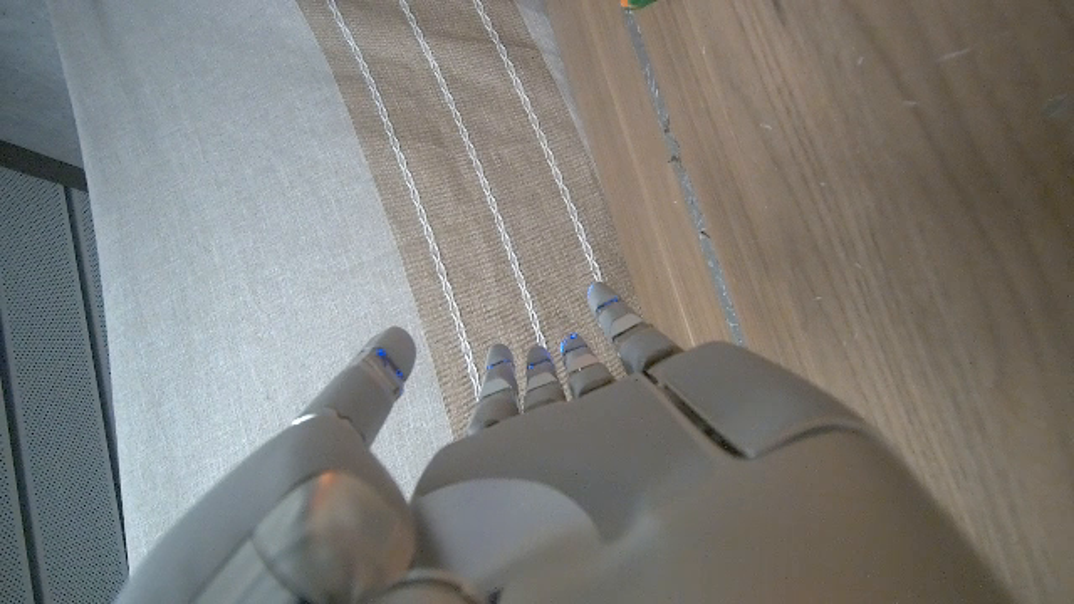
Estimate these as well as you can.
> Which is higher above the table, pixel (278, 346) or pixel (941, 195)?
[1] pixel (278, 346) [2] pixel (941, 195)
1
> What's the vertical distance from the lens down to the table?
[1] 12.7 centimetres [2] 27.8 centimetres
1
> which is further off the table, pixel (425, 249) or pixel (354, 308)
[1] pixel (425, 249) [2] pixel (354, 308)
2
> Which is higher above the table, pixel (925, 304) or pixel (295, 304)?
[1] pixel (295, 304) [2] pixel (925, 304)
1
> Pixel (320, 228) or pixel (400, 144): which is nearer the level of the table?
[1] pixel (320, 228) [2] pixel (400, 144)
2
